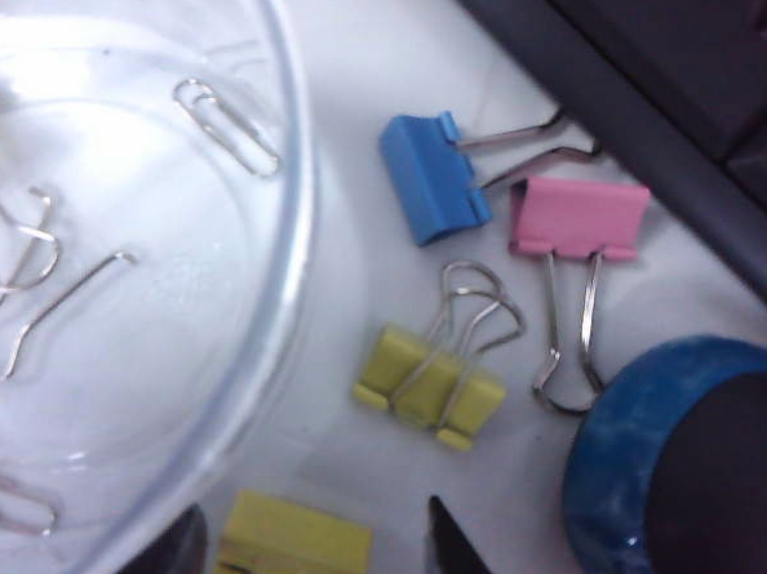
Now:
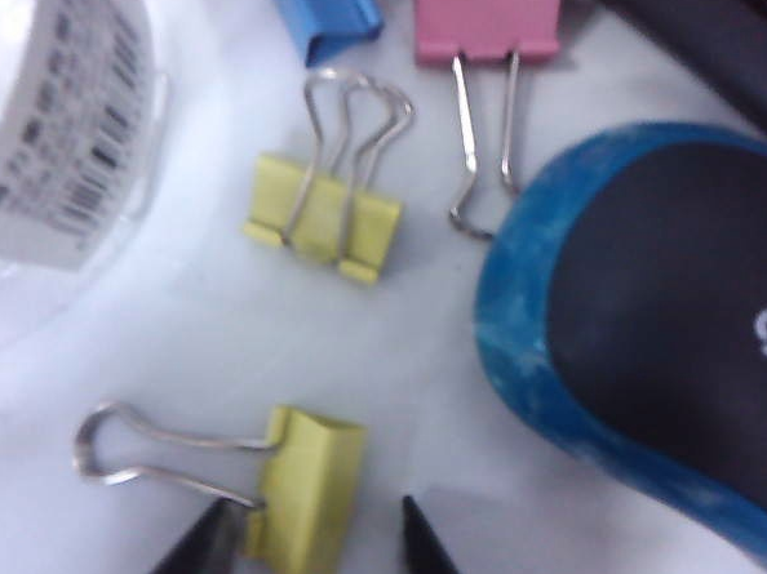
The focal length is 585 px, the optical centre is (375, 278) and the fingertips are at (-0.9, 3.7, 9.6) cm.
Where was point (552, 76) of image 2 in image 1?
[624, 273]
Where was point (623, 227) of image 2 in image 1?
[714, 445]
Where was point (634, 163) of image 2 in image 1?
[720, 384]
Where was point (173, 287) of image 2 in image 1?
[279, 435]
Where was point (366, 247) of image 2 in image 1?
[466, 419]
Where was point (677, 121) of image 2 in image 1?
[746, 343]
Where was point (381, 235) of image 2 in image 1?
[483, 412]
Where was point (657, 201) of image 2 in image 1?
[742, 425]
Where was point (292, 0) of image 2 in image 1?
[420, 196]
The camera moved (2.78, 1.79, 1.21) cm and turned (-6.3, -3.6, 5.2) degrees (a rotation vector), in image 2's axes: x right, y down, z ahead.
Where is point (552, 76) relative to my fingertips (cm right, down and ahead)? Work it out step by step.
Same point in image 1: (624, 273)
Lens distortion: small
Corrected for the turn = (624, 273) rotated by (6.3, 3.6, -5.2) degrees = (667, 182)
Parallax in x = 667 - 552 = 115 px
Pixels from centre = 667 - 375 = 292 px
Depth = (focal length · move right - pixels from centre · move ahead) / parallax = (585 · 2.78 - 292 · 1.21) / 115 = (1626.3 - 353.32) / 115 = 1272.98 / 115 = 11.1 cm
Right of the camera = (x - centre x) · depth / focal length = (552 - 375) · 11.1 / 585 = 3.4 cm
Down from the camera = (y - centre y) · depth / focal length = (76 - 278) · 11.1 / 585 = -3.8 cm
From the fingertips = (right, down, depth) - fingertips = (3.4, -3.8, 11.1) - (-0.9, 3.7, 9.6) = (4.3, -7.5, 1.5) cm
If I closed now, would that point be between the fingertips? no
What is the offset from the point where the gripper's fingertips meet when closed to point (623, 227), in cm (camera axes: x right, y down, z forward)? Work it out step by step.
Same point in image 1: (714, 445)
Lens distortion: small
Corrected for the turn = (714, 445) rotated by (6.3, 3.6, -5.2) degrees = (768, 349)
Parallax in x = 768 - 623 = 145 px
Pixels from centre = 768 - 375 = 393 px
Depth = (focal length · move right - pixels from centre · move ahead) / parallax = (585 · 2.78 - 393 · 1.21) / 145 = (1626.3 - 475.53) / 145 = 1150.77 / 145 = 7.9 cm
Right of the camera = (x - centre x) · depth / focal length = (623 - 375) · 7.9 / 585 = 3.3 cm
Down from the camera = (y - centre y) · depth / focal length = (227 - 278) · 7.9 / 585 = -0.7 cm
From the fingertips = (right, down, depth) - fingertips = (3.3, -0.7, 7.9) - (-0.9, 3.7, 9.6) = (4.2, -4.4, -1.7) cm
If I closed now, would that point be between the fingertips? no
